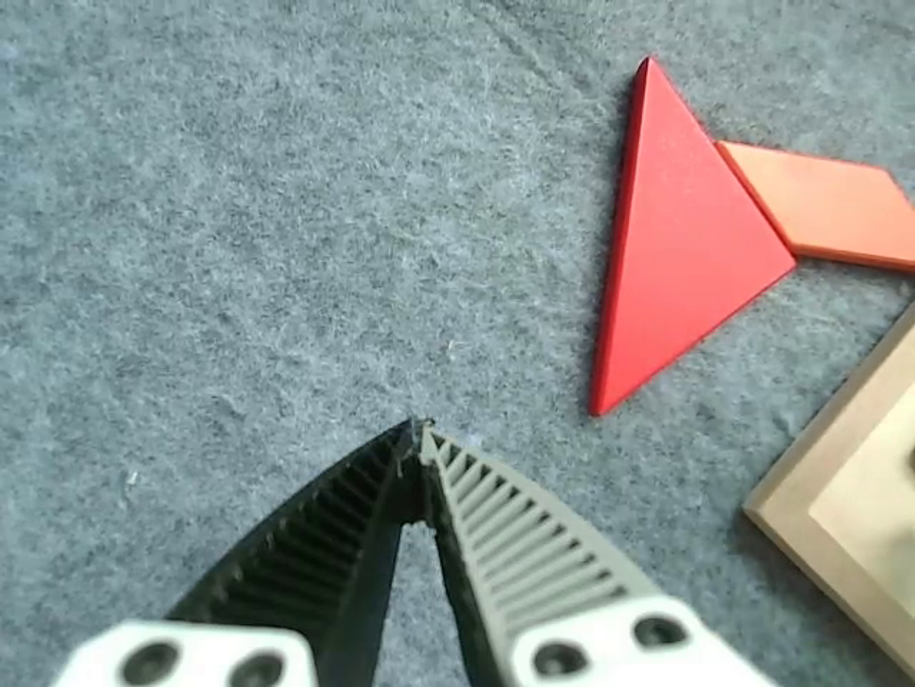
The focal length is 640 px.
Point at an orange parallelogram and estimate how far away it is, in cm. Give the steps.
Pixel: (829, 208)
Endpoints: (807, 256), (823, 159)
Size in pixels = sqrt((823 - 807)^2 + (256 - 159)^2) = 98 px
Actual size ≈ 2.7 cm
Distance from the camera = focal length * actual size / size in pixels = 640 * 2.7 / 98 = 17.6 cm
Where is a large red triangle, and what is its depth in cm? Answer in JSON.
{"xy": [681, 242], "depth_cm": 16.6}
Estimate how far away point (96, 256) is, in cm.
16.1
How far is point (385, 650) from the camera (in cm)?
15.9
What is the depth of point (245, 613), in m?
0.080
